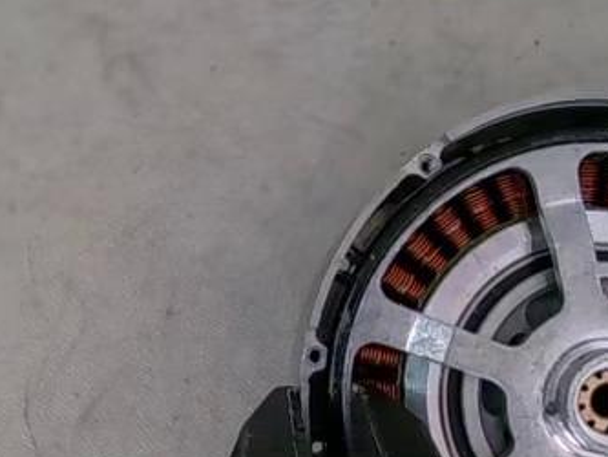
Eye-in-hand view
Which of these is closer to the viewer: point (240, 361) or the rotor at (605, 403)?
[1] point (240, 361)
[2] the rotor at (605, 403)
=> [2]
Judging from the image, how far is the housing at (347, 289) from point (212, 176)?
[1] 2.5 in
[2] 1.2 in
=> [1]
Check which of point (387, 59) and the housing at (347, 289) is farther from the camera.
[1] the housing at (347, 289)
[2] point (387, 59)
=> [2]
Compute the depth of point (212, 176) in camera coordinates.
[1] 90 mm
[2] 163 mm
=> [2]
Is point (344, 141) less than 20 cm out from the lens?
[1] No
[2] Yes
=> [2]
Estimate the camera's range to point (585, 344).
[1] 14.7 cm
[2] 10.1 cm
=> [2]
